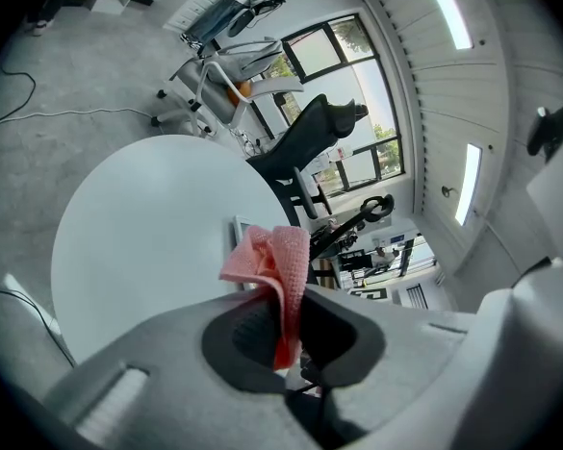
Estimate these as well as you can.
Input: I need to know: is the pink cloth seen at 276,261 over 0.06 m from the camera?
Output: yep
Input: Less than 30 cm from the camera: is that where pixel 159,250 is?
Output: yep
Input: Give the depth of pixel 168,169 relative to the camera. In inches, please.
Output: It's roughly 6.5 in from the lens.
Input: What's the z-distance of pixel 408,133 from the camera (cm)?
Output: It's about 200.5 cm away.
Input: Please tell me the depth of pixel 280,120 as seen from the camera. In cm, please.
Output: Somewhere near 246.4 cm.
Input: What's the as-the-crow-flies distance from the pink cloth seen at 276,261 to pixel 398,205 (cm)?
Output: Around 428.1 cm, point to point.
